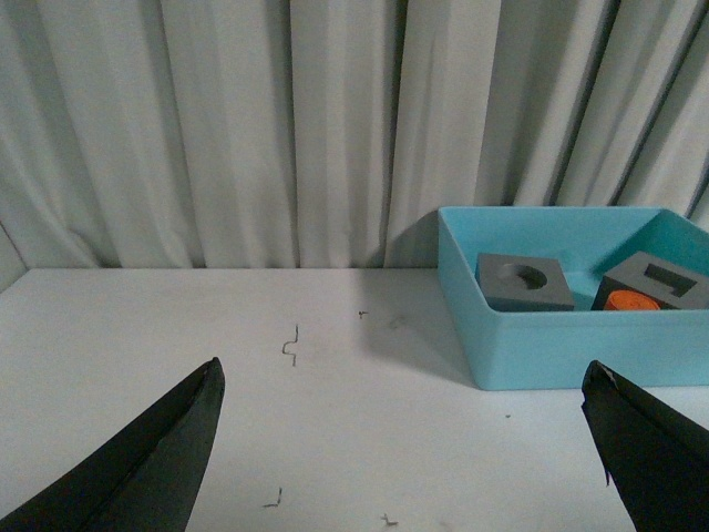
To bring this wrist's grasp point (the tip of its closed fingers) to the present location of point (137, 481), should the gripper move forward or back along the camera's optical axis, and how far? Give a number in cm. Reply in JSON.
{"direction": "back", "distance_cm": 3.4}

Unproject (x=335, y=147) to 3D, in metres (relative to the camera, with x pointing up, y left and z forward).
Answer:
(0.148, 0.023, 0.524)

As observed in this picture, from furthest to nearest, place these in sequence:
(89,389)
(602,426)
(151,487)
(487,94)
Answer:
(487,94)
(89,389)
(602,426)
(151,487)

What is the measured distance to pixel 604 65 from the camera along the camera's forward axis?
49.9cm

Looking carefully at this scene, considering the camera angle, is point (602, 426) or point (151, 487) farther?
point (602, 426)

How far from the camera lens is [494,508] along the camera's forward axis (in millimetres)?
338

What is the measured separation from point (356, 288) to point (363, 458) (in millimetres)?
256

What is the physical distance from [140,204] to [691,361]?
25.16 inches

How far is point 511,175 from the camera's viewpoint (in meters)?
0.57

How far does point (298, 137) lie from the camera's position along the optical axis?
1.695 feet

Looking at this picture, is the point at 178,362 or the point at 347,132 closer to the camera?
the point at 178,362

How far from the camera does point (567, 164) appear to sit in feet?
1.87

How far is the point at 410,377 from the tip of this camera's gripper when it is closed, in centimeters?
36.9

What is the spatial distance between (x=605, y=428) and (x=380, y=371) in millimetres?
380

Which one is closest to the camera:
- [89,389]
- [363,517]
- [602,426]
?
[602,426]

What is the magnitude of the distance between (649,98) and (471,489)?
47.9 centimetres

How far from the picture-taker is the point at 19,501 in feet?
1.12

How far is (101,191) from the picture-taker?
54.4cm

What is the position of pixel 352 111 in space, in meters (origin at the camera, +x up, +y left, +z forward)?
(0.185, 0.002, 0.505)

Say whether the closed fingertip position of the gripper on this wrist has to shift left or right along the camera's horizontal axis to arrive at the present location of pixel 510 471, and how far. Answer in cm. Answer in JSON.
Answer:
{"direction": "right", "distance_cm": 12.1}

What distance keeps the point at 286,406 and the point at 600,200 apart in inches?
18.91

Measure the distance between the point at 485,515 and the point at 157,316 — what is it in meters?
0.42

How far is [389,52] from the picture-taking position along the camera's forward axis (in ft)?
1.57

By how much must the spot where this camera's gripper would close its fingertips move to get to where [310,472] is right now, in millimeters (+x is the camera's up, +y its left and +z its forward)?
(-143, 45, 262)

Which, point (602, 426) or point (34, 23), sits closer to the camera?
point (602, 426)

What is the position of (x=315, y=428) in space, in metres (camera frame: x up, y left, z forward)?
(-0.142, 0.036, 0.402)

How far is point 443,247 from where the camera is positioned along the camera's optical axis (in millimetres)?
558
